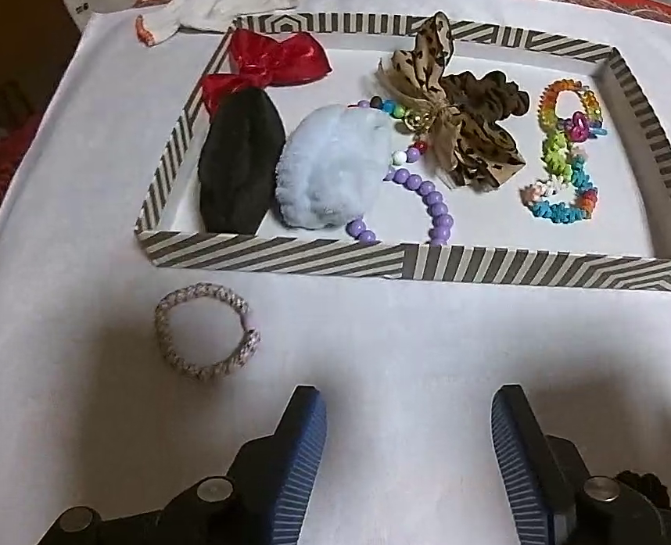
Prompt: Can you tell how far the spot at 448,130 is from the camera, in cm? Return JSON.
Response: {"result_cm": 29.3}

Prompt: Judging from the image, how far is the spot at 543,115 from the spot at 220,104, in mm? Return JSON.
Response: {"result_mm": 234}

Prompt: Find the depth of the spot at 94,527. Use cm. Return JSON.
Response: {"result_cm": 7.0}

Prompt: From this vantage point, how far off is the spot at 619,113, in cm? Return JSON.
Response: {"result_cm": 32.6}

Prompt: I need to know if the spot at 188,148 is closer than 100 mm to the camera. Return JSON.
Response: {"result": false}

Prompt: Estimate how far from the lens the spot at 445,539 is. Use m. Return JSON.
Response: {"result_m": 0.191}

